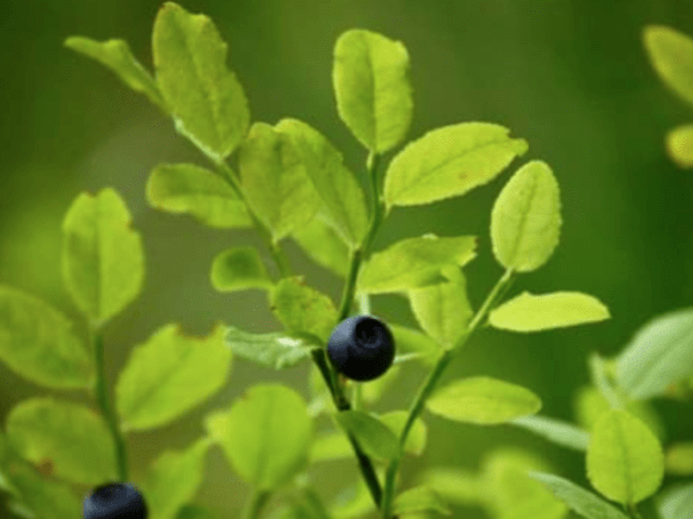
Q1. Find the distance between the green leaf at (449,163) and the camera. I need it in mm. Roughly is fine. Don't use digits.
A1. One hundred ninety-one millimetres

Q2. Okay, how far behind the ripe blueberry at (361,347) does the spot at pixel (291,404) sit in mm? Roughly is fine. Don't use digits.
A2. Forty-six millimetres

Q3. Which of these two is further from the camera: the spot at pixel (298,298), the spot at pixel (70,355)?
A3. The spot at pixel (70,355)

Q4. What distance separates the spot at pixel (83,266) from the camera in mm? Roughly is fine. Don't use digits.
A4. Two hundred seventeen millimetres

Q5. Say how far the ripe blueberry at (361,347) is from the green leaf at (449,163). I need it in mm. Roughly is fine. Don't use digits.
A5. Twenty-six millimetres

